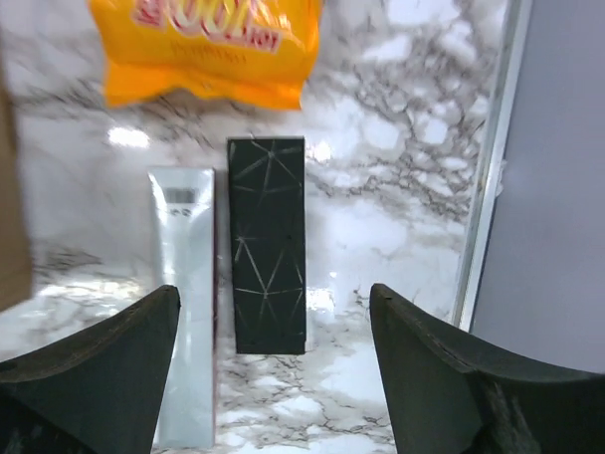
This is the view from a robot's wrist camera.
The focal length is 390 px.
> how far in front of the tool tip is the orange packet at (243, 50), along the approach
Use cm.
15.1 centimetres in the pointing direction.
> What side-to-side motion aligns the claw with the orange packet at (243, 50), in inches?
Approximately 0.8 inches to the left.
